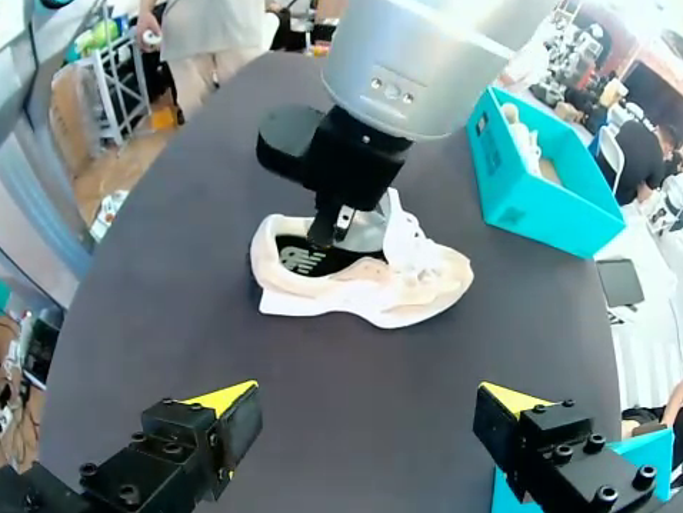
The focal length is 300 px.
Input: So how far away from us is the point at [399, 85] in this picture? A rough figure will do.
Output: The point at [399, 85] sits about 13 centimetres away.
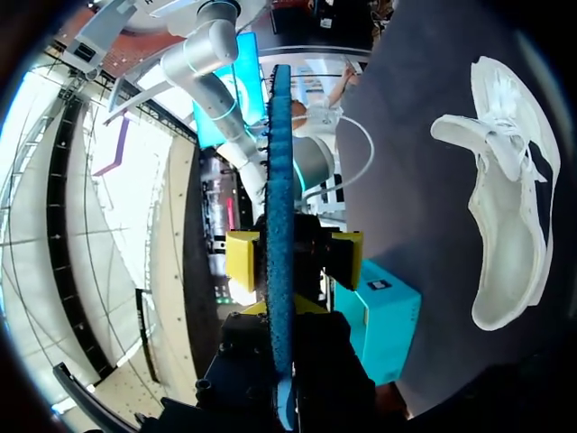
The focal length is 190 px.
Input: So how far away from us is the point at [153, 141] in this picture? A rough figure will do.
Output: The point at [153, 141] sits about 396 centimetres away.
